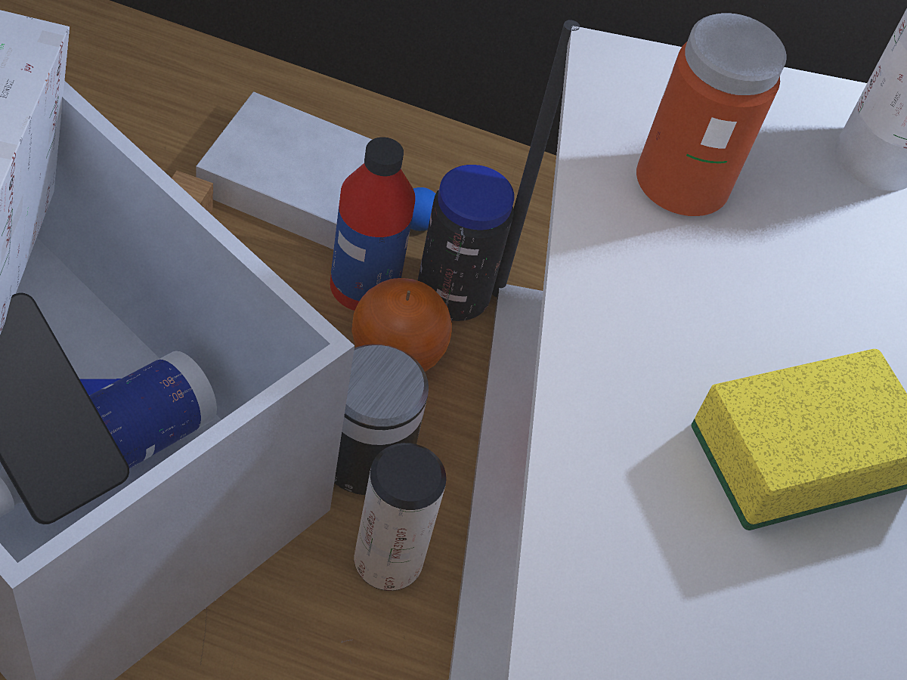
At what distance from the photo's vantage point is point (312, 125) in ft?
4.074

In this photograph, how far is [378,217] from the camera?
1072mm

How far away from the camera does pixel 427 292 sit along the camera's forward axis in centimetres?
110.0

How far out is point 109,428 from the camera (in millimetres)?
949

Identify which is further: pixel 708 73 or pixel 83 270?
pixel 83 270

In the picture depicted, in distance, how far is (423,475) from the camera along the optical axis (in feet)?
3.031

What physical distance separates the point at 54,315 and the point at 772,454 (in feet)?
2.128

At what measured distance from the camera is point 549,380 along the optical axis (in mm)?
770

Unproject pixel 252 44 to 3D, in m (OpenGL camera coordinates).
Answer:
(-0.232, 0.341, -1.552)

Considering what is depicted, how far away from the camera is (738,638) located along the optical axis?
27.17 inches

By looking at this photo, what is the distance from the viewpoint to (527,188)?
108.7cm

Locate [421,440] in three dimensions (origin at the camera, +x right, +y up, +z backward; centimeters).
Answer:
(-2.6, -8.3, -109.9)

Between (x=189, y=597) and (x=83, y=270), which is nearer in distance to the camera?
(x=189, y=597)

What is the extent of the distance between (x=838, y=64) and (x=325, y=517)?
0.685 m

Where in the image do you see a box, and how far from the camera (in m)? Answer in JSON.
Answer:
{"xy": [283, 167], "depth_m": 1.206}

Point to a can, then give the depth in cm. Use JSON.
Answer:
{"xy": [398, 515], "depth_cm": 91.9}

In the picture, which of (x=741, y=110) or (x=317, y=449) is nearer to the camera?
(x=741, y=110)

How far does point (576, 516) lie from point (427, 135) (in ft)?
2.179

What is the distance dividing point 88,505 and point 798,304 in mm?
545
